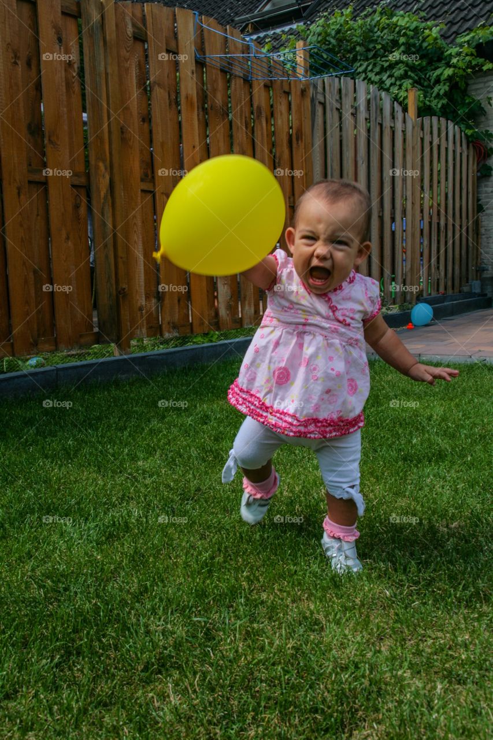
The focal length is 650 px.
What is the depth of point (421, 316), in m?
7.434
